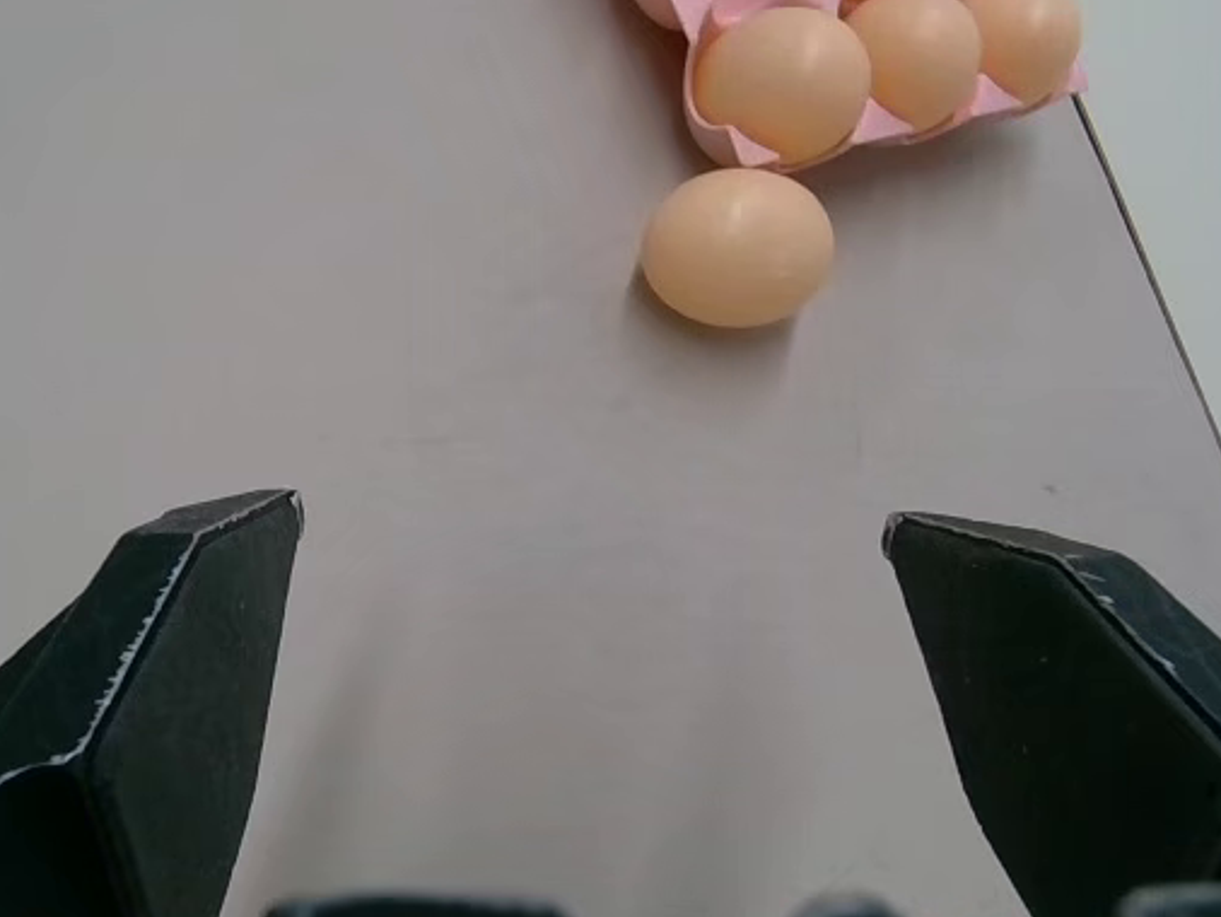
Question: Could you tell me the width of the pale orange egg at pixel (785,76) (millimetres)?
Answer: ~40 millimetres

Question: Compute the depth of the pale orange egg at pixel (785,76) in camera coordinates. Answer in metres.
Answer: ~0.224 metres

